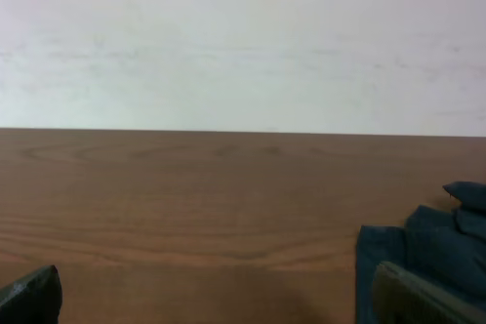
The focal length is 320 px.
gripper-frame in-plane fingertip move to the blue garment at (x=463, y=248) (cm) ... right 23.2 / down 11.4
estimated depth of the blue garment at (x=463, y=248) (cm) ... 29.3
